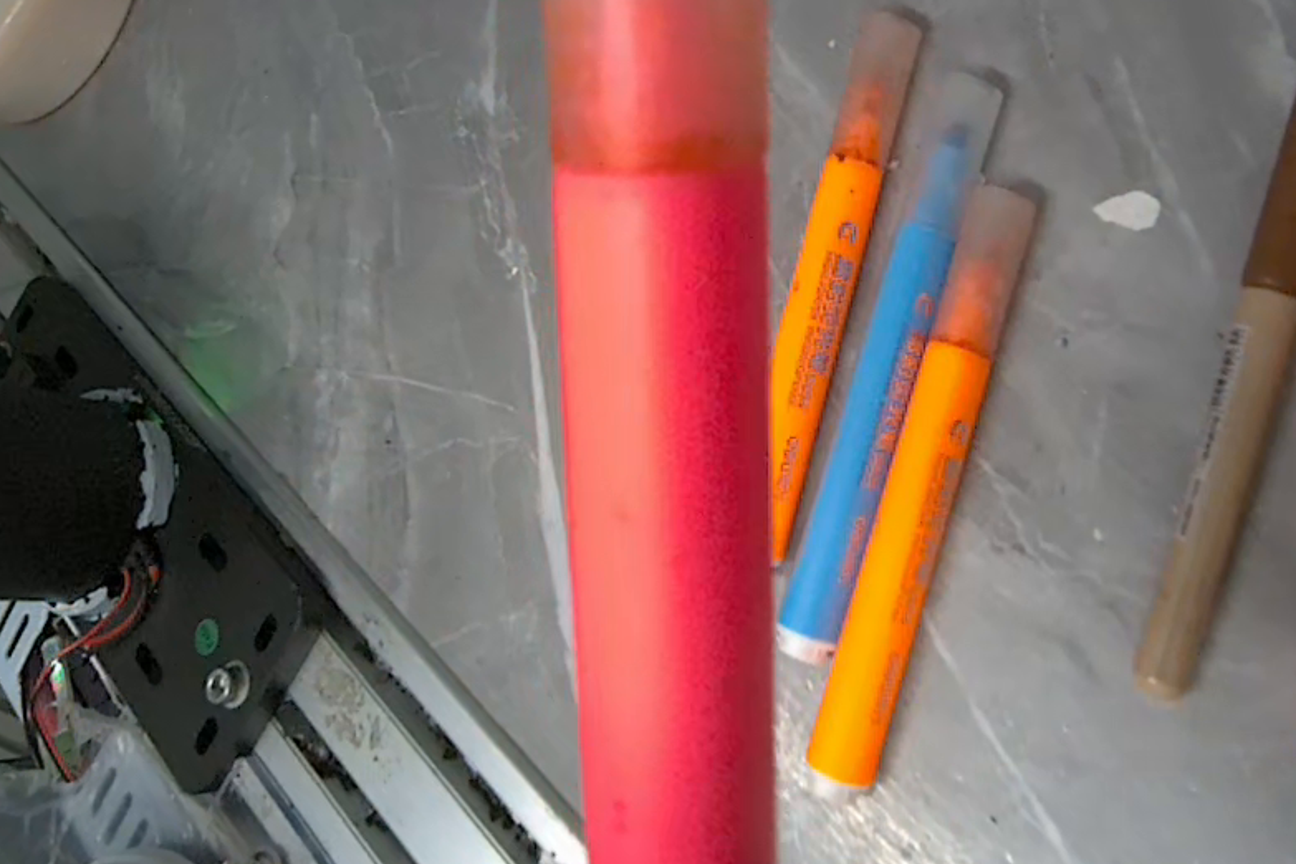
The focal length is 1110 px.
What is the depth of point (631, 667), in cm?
7.6
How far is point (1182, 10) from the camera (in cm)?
25.3
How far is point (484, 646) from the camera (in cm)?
30.8
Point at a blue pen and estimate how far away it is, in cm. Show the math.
Location: (853, 474)
Endpoints: (794, 657), (972, 76)
Size in pixels = √((972 − 794)² + (657 − 76)²) = 608 px
Actual size ≈ 13.5 cm
Depth = focal length × actual size / size in pixels = 1110 × 13.5 / 608 = 24.6 cm
